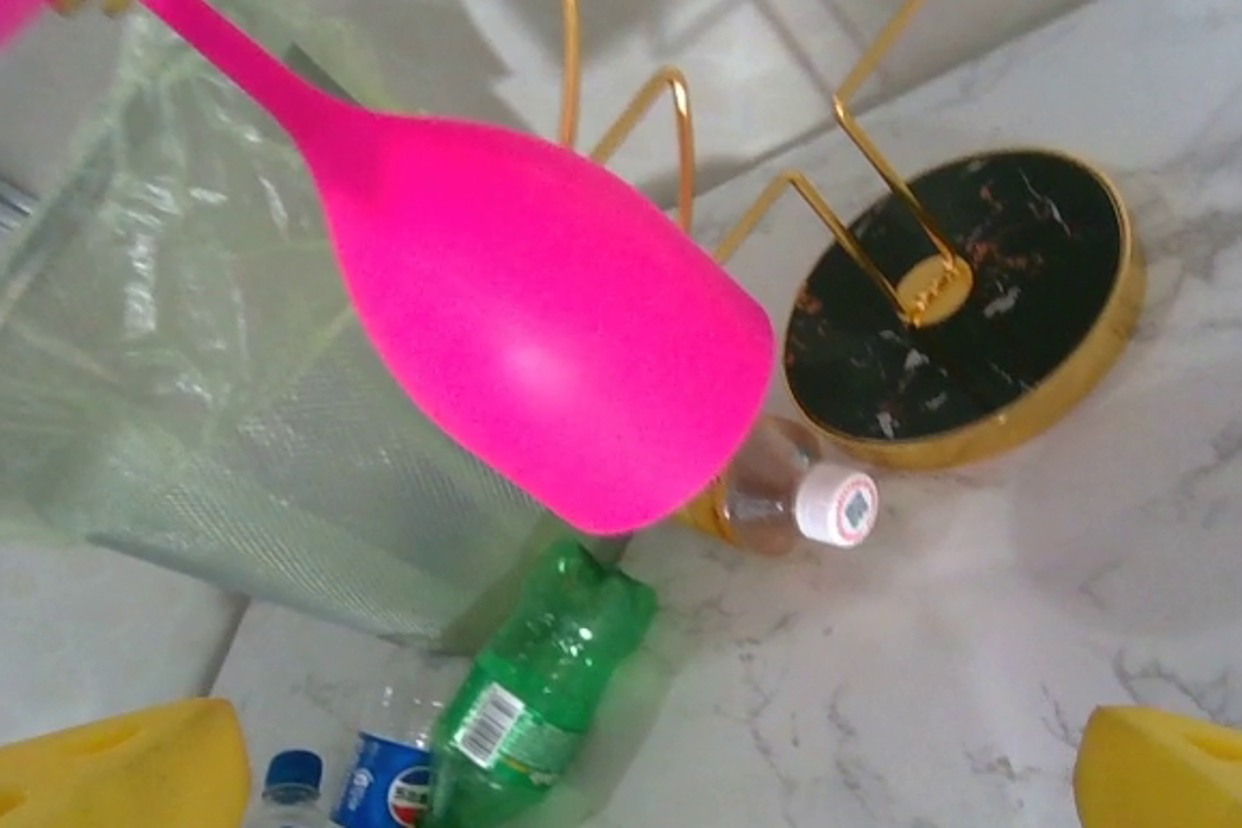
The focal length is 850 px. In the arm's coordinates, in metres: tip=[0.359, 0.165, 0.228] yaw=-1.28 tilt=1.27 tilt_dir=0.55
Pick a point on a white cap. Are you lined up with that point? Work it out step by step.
White cap: pixel (835, 500)
Where the gripper would land if lowered straight down: below the image
Error right in the image ≈ -0.052 m
Error up in the image ≈ 0.155 m
Image right, in the arm's axes = (cos(yaw), sin(yaw)) = (cos(-1.28), sin(-1.28)) = (0.287, -0.958)
Image up, in the arm's axes = (-sin(yaw), cos(yaw)) = (0.958, 0.287)
Move = error right × image right + error up × image up = -0.052 × (0.287, -0.958) + 0.155 × (0.958, 0.287) = (0.134, 0.094) m
Target = tip + move = (0.359, 0.165) + (0.134, 0.094) = (0.493, 0.259) m
Length of the move = √(0.134² + 0.094²) = 0.164 m
Lined up (within 0.02 m)? 0.164 ≥ 0.02, so no
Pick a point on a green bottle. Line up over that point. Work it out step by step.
Green bottle: pixel (511, 732)
Where the gripper would land if lowered straight down: below the image
Error right in the image ≈ -0.213 m
Error up in the image ≈ 0.108 m
Image right, in the arm's axes = (cos(yaw), sin(yaw)) = (cos(-1.28), sin(-1.28)) = (0.287, -0.958)
Image up, in the arm's axes = (-sin(yaw), cos(yaw)) = (0.958, 0.287)
Move = error right × image right + error up × image up = -0.213 × (0.287, -0.958) + 0.108 × (0.958, 0.287) = (0.042, 0.235) m
Target = tip + move = (0.359, 0.165) + (0.042, 0.235) = (0.401, 0.400) m
Length of the move = √(0.042² + 0.235²) = 0.239 m
Lined up before the move (within 0.02 m)? 0.239 ≥ 0.02, so no
